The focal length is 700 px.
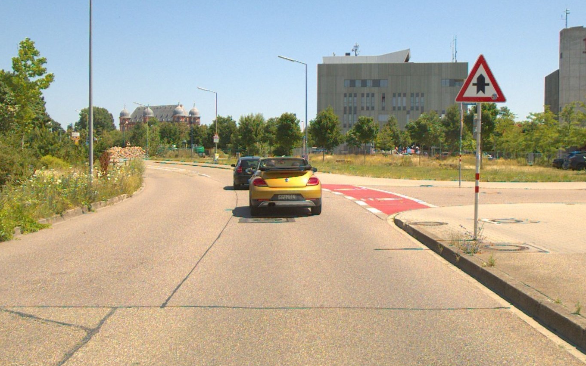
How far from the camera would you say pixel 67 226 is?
15.2 metres

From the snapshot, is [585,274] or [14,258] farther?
[14,258]

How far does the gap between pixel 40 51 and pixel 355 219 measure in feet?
54.5

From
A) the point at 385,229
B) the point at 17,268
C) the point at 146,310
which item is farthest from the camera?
the point at 385,229

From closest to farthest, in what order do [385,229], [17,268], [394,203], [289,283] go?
[289,283], [17,268], [385,229], [394,203]

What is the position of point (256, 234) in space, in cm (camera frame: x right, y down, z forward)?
(-69, 92, 1305)

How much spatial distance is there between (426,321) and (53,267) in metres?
5.28

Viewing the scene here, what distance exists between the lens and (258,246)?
1144cm

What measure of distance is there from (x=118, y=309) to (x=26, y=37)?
2203cm

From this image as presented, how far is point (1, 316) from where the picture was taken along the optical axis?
6.47 meters

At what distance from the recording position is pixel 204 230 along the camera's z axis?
13880mm

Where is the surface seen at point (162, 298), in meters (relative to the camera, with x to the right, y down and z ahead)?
(-1.36, 1.14, 7.29)

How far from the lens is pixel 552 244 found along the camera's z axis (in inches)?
410

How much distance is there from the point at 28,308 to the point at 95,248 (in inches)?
184

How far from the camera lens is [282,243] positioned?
38.4ft

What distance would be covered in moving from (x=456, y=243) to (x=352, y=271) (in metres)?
2.53

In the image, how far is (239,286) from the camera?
797 cm

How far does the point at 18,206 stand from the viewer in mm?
14629

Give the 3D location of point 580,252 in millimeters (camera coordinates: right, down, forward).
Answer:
(3914, 905, 9496)

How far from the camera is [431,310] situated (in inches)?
271

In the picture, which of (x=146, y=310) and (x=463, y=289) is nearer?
(x=146, y=310)

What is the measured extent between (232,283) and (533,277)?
3.38 m

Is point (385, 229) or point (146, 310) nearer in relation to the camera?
point (146, 310)
